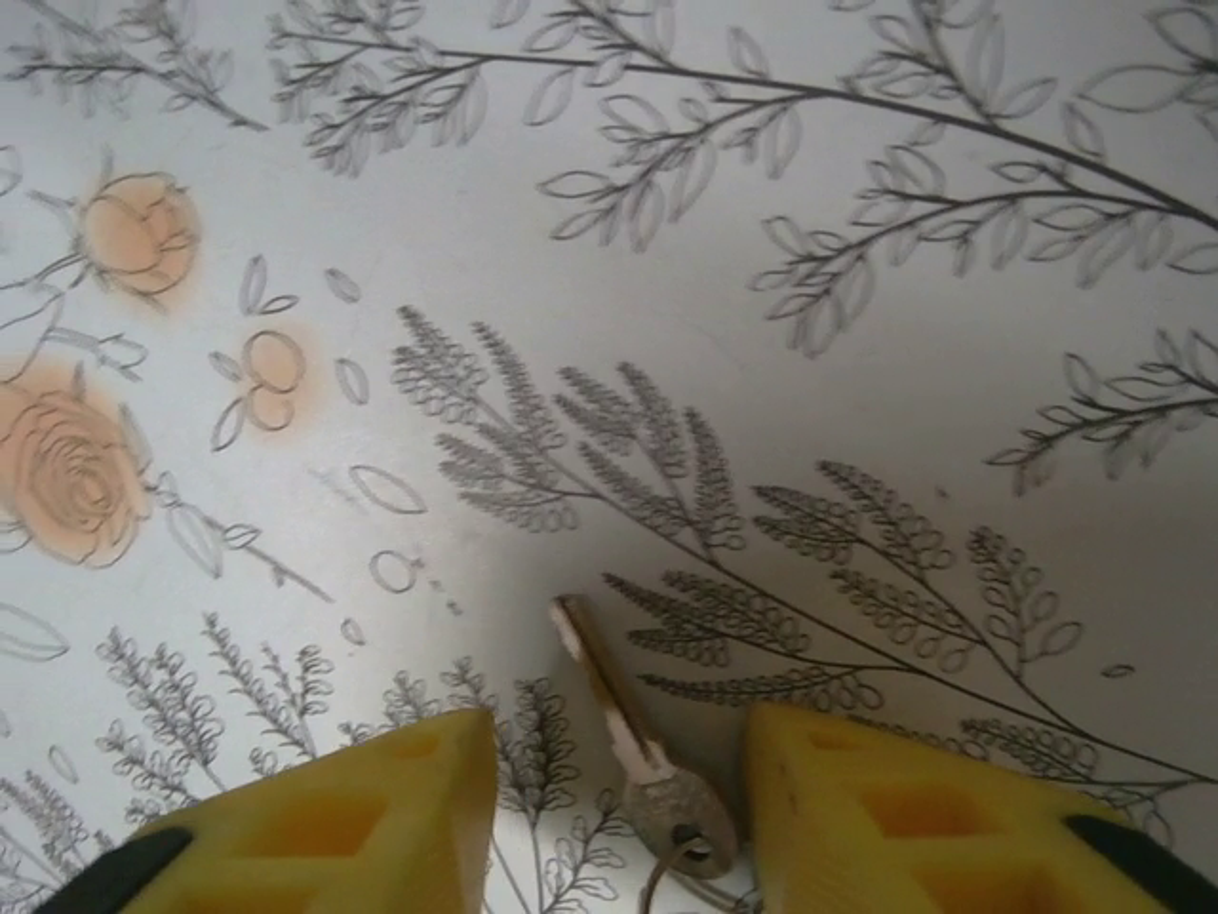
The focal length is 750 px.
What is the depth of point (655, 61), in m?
0.081
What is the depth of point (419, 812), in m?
0.066
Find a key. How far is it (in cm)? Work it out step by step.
Position in the image: (674, 808)
Edges: (559, 636), (718, 875)
Apparent size = √((718 − 559)² + (875 − 636)²) = 287 px
True size ≈ 3.7 cm
Depth = focal length × true size / apparent size = 750 × 3.7 / 287 = 9.7 cm
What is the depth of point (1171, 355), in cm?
7.4
